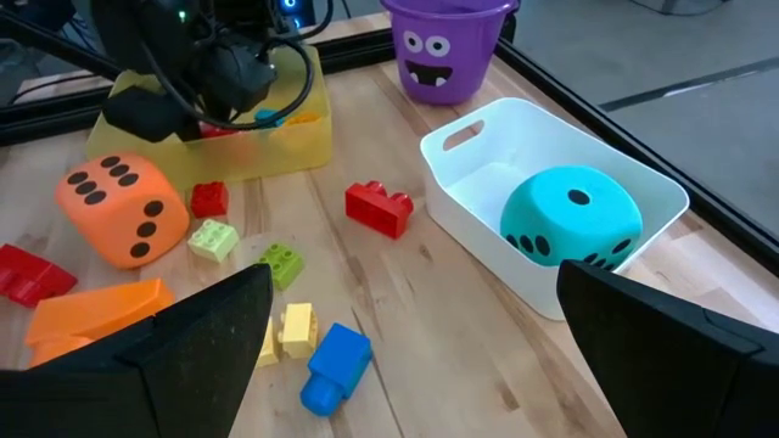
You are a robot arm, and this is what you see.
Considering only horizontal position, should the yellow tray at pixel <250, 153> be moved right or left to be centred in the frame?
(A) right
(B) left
A
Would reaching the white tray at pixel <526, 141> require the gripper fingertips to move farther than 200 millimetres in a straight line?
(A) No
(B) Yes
B
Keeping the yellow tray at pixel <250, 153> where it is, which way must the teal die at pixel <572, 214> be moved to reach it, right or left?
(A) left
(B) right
A
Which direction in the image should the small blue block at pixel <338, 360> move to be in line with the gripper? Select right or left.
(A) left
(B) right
B
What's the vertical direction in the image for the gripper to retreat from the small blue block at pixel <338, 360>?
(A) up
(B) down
A
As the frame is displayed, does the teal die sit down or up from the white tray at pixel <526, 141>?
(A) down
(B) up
A
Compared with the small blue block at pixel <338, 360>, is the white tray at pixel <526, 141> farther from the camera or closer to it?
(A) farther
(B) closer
A
